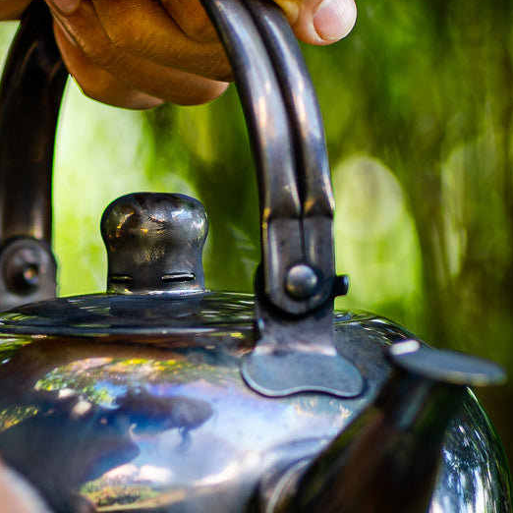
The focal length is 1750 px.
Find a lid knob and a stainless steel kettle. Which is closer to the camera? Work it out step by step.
Lid knob: pixel (155, 244), depth ≈ 61.2 cm
Stainless steel kettle: pixel (229, 479), depth ≈ 52.1 cm
Comparison: 52.1 < 61.2
Closer: stainless steel kettle
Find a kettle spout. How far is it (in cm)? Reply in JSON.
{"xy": [369, 491], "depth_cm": 47.9}
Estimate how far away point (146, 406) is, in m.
0.54
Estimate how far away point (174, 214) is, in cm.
60.9
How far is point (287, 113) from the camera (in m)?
0.54
